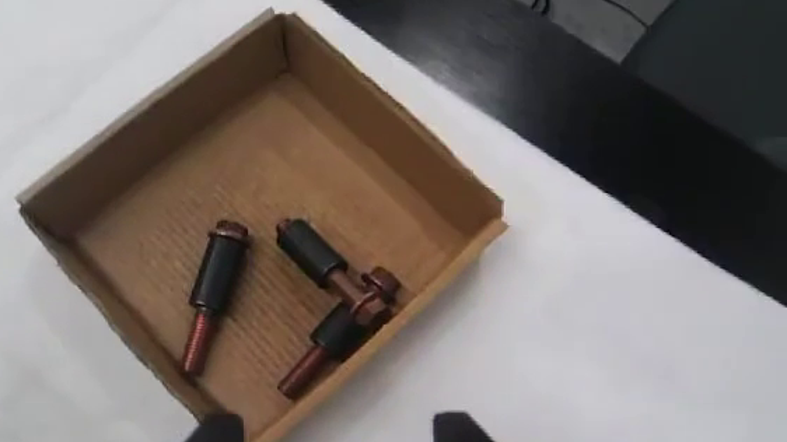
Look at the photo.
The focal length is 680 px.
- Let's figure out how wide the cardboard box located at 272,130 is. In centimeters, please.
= 16.1
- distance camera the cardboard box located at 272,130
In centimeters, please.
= 35.1
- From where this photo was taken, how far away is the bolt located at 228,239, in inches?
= 12.5
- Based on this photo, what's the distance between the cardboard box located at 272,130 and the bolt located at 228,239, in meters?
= 0.069
